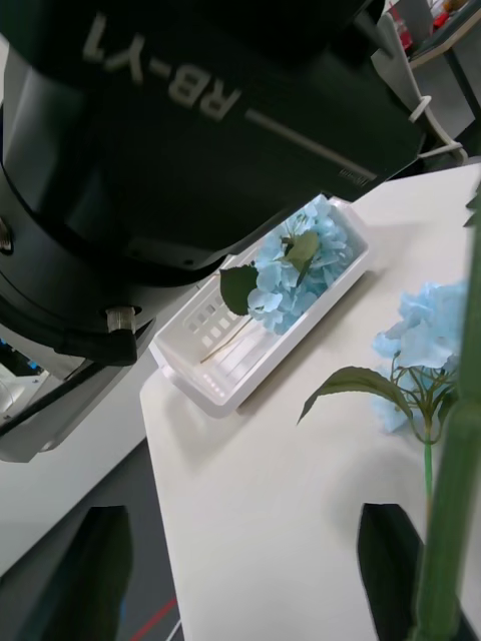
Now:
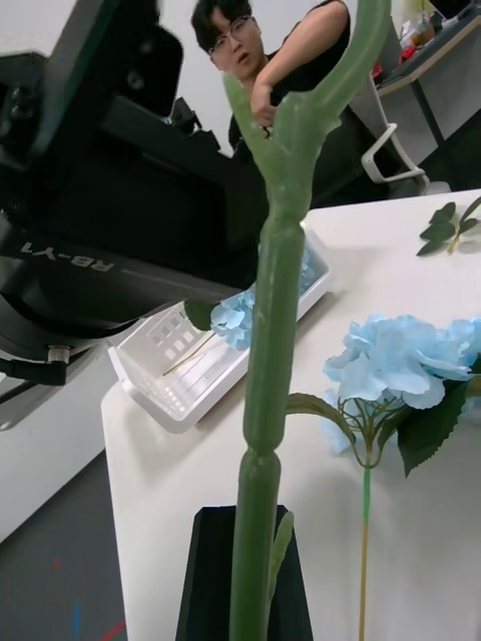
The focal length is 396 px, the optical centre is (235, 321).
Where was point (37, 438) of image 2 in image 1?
[78, 431]
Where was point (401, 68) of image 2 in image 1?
[433, 38]
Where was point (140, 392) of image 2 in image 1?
[181, 377]
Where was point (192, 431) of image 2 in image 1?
[234, 415]
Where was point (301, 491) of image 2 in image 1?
[352, 471]
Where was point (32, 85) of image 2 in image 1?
moved
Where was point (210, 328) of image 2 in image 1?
[248, 312]
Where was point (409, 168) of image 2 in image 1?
[445, 143]
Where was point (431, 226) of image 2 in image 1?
[477, 196]
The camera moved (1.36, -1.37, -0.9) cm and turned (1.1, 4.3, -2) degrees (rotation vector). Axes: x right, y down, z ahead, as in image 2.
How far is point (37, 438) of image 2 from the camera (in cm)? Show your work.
Match in image 1: (78, 431)
Lens distortion: small
Without the rotation = (78, 431) rotated by (-1.1, -4.3, 2) degrees = (37, 437)
Parallax in y = 437 - 438 = -1 px, too small to triangulate
Depth by eye ~ 229.0 cm
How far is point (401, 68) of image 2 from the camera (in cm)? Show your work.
Match in image 1: (433, 38)
Lens distortion: too large to triangulate
Depth by eye ~ 185.2 cm
